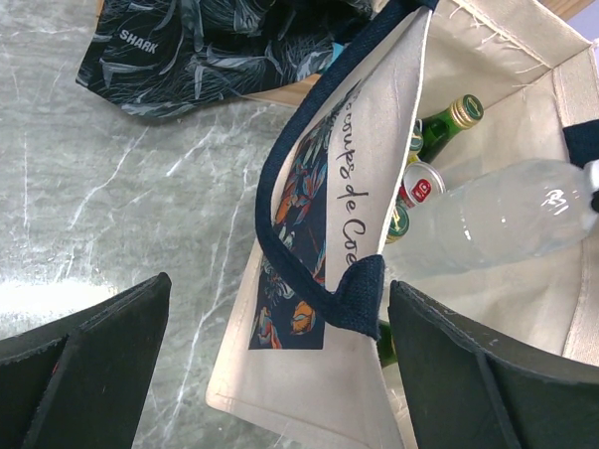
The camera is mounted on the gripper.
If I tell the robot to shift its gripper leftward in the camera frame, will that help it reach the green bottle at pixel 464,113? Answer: no
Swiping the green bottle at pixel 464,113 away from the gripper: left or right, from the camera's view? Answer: right
